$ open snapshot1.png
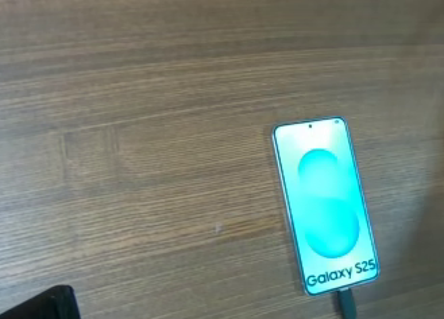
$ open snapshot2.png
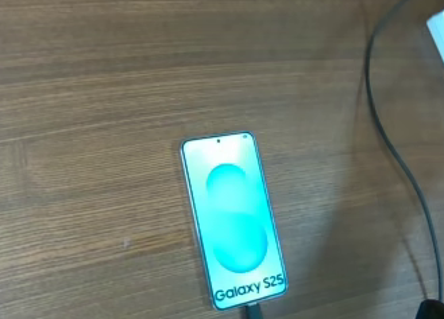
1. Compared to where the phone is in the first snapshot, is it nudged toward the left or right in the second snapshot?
Left.
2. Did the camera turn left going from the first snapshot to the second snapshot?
No.
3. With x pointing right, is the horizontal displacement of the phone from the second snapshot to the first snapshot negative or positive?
Positive.
